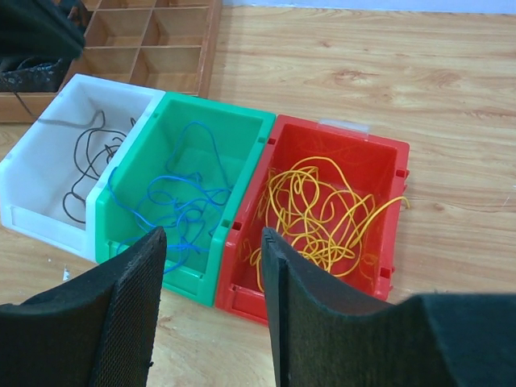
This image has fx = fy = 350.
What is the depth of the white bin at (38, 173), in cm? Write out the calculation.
True span ≈ 18.4 cm
Edges: (36, 238), (102, 79)
Apparent span = √((102 − 36)² + (238 − 79)²) = 172 px
Distance from the camera = focal length × true span / apparent span = 350 × 18.4 / 172 = 37.4 cm
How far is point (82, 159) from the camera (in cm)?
42.4
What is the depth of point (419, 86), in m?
0.43
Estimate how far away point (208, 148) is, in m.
0.41
